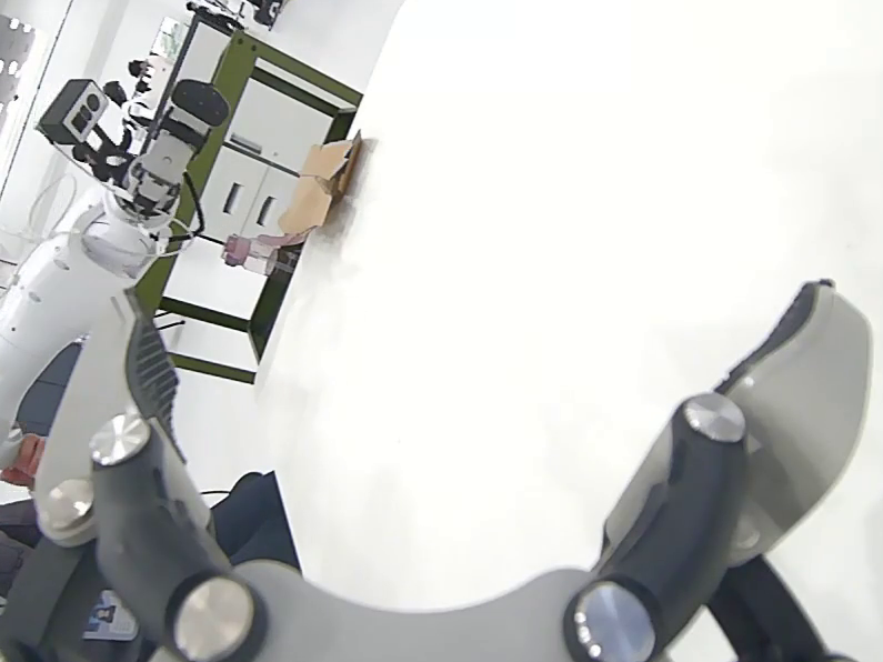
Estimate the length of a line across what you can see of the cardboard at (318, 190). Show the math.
Physical size: about 13.3 cm
Edges: (299, 233), (341, 141)
Size in pixels = sqrt((341 - 299)^2 + (233 - 141)^2) = 101 px
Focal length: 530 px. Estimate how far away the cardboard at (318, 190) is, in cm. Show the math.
Depth = focal length * physical size / size in pixels = 530 * 13.3 / 101 = 69.8 cm
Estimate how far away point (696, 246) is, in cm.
24.6
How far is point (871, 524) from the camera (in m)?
0.16
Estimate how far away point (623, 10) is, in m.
0.34
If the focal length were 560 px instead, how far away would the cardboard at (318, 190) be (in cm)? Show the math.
Depth = focal length * physical size / size in pixels = 560 * 13.3 / 101 = 73.7 cm
